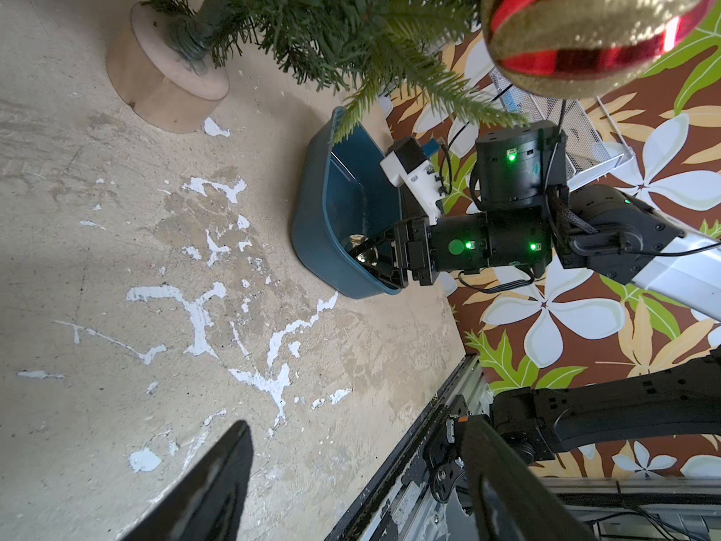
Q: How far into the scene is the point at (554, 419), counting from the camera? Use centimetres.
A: roughly 39.3 centimetres
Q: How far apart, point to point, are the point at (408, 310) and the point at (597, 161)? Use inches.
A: roughly 19.4 inches
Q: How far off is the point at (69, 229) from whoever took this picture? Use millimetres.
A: roughly 187 millimetres
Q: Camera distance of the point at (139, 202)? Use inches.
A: roughly 8.9 inches
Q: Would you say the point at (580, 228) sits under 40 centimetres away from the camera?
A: yes
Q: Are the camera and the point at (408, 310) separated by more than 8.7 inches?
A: yes
